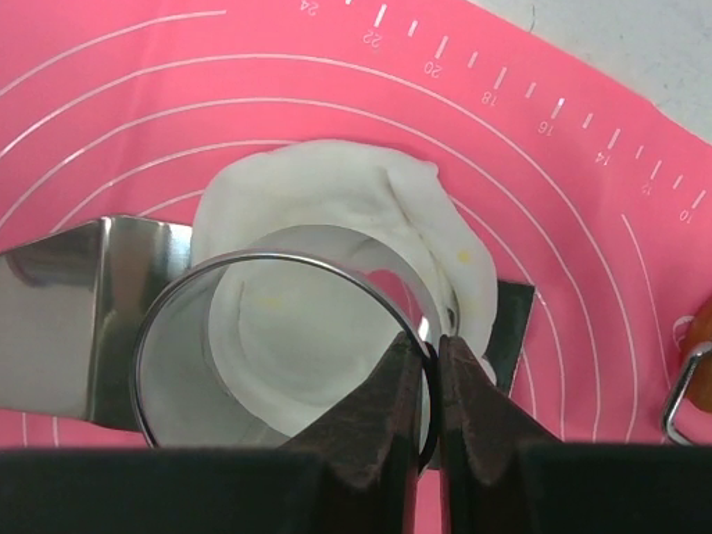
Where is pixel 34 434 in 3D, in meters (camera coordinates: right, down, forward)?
(-0.103, 0.054, 0.209)

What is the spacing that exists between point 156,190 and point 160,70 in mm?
34

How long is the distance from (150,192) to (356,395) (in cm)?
11.3

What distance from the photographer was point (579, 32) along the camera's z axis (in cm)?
17.0

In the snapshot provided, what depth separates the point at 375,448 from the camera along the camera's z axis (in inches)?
3.12

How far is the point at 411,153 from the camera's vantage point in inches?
7.12

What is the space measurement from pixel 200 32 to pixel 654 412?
0.608 feet

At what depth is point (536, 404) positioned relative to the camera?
0.645 feet

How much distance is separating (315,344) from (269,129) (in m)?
0.064

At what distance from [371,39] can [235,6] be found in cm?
3.8

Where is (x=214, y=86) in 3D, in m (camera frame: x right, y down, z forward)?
(-0.039, -0.051, 0.179)

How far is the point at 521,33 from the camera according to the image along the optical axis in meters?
0.170

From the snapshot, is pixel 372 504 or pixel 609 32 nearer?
pixel 372 504

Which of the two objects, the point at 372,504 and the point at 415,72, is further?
the point at 415,72

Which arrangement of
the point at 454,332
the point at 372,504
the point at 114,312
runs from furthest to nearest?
the point at 114,312 → the point at 454,332 → the point at 372,504

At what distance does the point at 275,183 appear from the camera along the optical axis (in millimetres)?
173

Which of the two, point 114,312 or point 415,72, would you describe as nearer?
point 415,72

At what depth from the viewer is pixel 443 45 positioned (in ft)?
0.566

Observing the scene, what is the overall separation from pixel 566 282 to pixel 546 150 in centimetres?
4.2

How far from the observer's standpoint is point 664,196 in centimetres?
18.0

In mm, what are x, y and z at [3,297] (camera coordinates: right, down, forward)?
(-105, 9, 197)

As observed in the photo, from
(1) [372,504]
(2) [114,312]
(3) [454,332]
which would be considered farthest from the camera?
(2) [114,312]

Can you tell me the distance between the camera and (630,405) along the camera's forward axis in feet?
0.636
